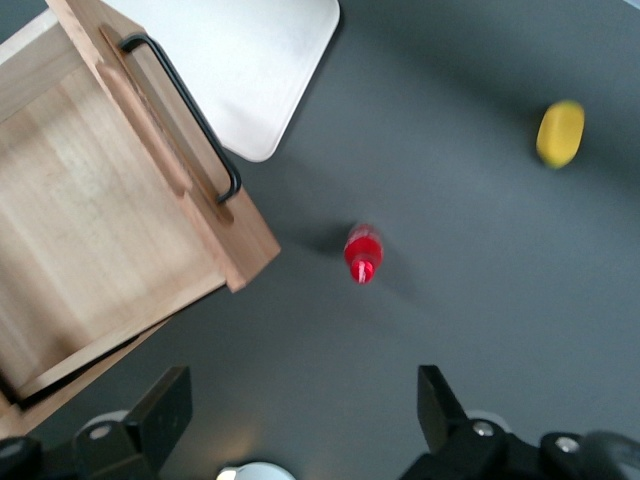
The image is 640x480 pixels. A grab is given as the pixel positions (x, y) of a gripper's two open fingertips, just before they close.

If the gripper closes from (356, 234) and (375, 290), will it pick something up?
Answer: Yes

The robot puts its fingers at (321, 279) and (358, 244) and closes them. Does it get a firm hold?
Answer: No

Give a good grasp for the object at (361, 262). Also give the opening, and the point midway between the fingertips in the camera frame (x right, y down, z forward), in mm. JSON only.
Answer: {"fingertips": [[338, 246], [391, 276]], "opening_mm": 74, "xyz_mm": [49, 26, 467]}

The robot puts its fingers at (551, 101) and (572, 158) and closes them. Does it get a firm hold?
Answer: Yes

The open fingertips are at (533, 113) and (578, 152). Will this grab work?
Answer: Yes

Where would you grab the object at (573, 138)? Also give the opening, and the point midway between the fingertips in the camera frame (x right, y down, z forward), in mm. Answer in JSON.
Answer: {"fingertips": [[523, 129], [587, 137]], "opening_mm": 89, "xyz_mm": [330, -153, 548]}

